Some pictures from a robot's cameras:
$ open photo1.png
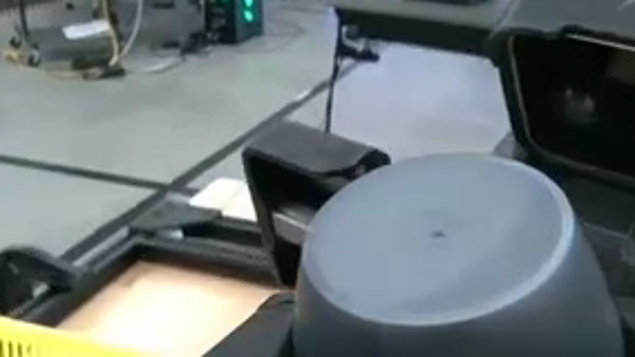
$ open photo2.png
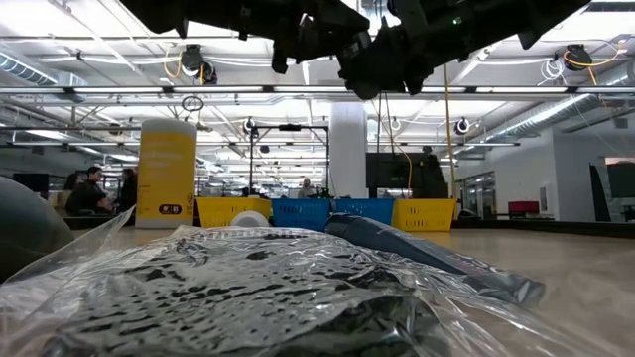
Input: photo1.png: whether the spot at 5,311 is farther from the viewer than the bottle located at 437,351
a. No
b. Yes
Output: b
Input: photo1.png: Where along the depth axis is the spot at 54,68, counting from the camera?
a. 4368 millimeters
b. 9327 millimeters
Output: a
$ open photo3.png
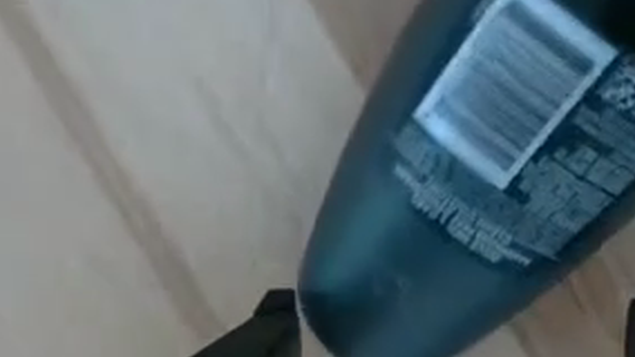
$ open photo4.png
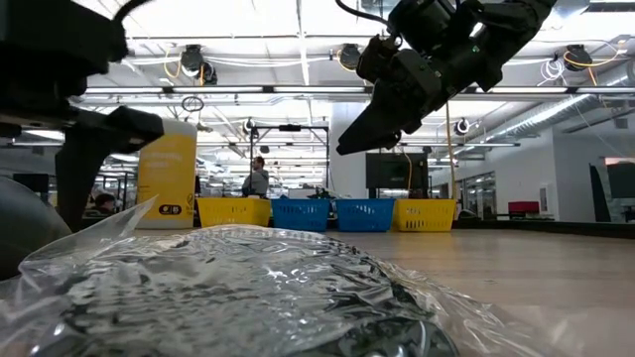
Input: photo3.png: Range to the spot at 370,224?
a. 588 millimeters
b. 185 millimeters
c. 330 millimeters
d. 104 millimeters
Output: d
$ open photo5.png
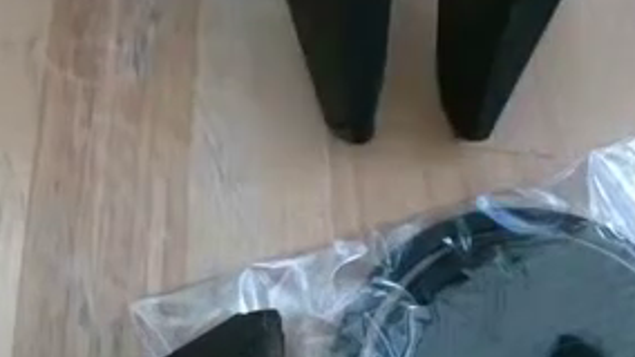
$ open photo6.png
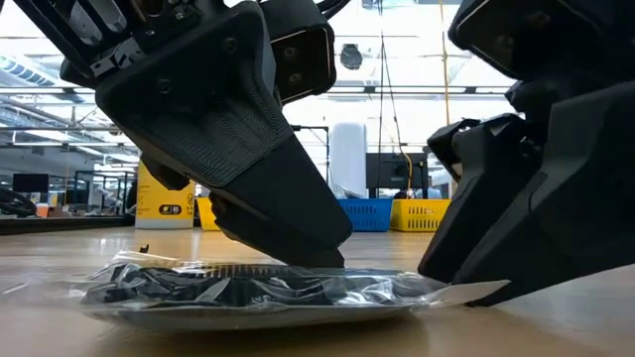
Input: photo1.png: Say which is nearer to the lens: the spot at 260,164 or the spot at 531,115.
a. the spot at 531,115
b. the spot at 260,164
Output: a
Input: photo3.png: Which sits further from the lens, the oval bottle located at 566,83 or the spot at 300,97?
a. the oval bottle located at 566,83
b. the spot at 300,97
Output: b
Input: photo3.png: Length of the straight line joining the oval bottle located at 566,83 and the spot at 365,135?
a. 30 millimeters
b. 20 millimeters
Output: a
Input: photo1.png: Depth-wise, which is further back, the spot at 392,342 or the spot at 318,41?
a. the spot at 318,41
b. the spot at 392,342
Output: a
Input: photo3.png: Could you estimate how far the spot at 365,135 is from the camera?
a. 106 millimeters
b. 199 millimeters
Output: a
